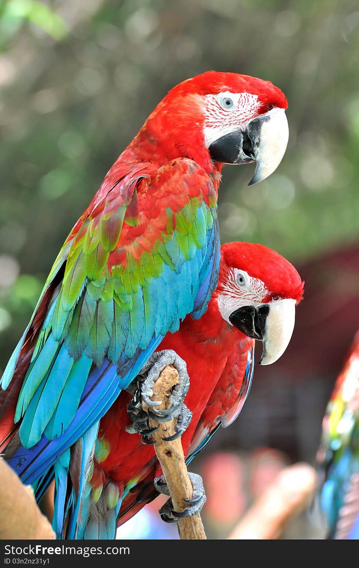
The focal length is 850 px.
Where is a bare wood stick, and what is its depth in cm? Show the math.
Location: (174, 458)
Edge pixels: (162, 371), (189, 538)
Apparent size = sqrt((189 - 162)^2 + (538 - 371)^2) = 169 px
Real size: about 17.3 cm
Distance from the camera = focal length * real size / apparent size = 850 * 17.3 / 169 = 87.0 cm
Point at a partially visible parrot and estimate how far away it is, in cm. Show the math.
Location: (207, 397)
Edge pixels: (77, 538), (286, 261)
Apparent size = sqrt((286 - 77)^2 + (538 - 261)^2) = 347 px
Real size: about 37.8 cm
Distance from the camera = focal length * real size / apparent size = 850 * 37.8 / 347 = 92.6 cm
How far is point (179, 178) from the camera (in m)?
0.873
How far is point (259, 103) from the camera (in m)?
0.924
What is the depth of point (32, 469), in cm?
83.0
